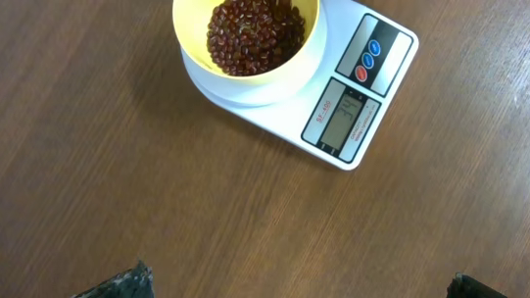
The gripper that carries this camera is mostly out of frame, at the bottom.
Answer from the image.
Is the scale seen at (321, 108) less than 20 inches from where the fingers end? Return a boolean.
true
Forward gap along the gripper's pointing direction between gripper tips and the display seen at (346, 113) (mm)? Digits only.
232
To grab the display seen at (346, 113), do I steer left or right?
right
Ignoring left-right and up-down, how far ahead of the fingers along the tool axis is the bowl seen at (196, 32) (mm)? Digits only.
237
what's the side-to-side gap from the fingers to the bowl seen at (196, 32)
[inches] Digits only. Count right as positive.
-3.8
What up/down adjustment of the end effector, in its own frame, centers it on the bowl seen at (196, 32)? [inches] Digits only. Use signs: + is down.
-2.5
